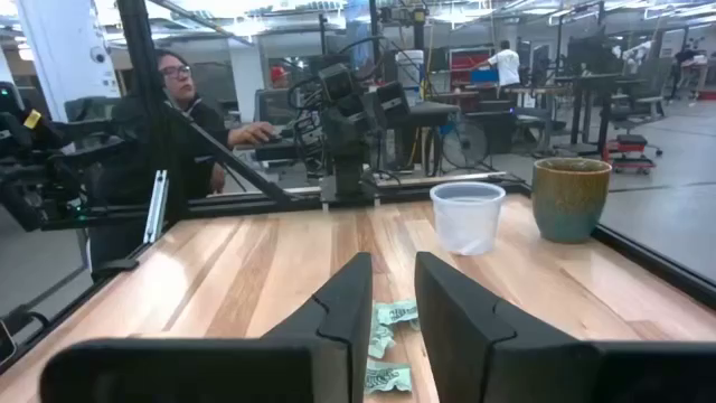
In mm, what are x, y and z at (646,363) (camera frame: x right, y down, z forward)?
(28, 16, 36)

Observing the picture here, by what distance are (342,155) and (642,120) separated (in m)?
4.458

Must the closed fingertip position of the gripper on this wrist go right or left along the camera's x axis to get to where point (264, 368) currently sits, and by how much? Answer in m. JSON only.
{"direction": "left", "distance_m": 0.020}

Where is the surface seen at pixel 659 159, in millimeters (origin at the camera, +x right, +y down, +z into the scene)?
(3183, -460, 3800)

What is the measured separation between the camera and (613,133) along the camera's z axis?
12.732ft

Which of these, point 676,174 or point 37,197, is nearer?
point 37,197

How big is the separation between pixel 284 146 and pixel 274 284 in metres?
0.830

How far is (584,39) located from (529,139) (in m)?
1.093

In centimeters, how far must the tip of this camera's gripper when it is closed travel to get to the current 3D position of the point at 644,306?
42.2

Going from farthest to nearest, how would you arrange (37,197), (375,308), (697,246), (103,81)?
(103,81) > (697,246) > (37,197) > (375,308)

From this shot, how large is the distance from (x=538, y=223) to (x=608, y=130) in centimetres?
408.3

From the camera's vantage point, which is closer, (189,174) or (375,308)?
(375,308)

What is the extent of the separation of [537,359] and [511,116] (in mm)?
4248

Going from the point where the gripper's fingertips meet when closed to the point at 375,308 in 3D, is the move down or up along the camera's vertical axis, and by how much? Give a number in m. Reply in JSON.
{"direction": "down", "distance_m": 0.099}

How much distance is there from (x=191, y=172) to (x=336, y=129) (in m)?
0.396

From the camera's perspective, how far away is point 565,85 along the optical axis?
12.445ft

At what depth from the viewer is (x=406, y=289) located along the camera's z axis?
1.496 feet

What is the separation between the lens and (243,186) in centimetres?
85.6

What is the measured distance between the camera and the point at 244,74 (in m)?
3.838

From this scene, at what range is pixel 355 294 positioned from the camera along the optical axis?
77 millimetres

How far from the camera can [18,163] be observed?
680mm

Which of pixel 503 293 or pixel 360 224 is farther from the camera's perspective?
pixel 360 224

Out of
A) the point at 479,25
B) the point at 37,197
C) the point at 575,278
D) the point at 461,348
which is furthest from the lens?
the point at 479,25

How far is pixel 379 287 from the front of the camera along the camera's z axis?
46.6cm

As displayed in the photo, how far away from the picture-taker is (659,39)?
3.602 m

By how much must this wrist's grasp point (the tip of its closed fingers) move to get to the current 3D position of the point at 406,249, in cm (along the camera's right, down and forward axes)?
(6.5, 5.3, 45.6)

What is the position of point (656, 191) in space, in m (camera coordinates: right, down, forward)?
(2.671, -0.099, 3.225)
